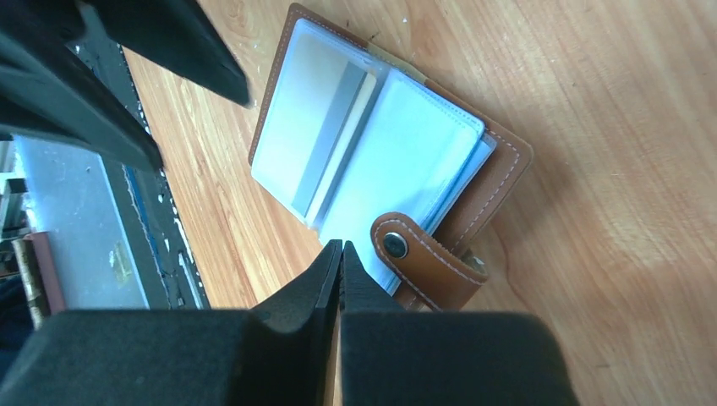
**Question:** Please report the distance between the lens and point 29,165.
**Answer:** Roughly 634 millimetres.

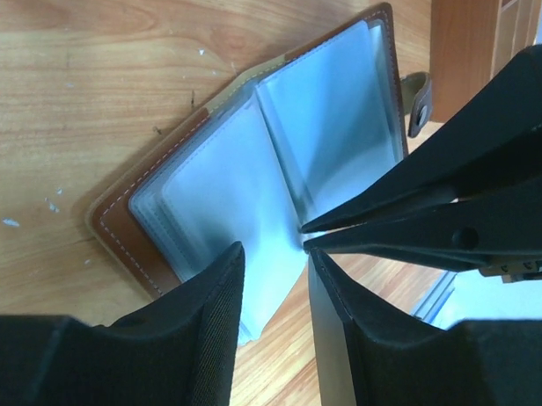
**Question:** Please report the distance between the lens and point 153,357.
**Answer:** Roughly 47 millimetres.

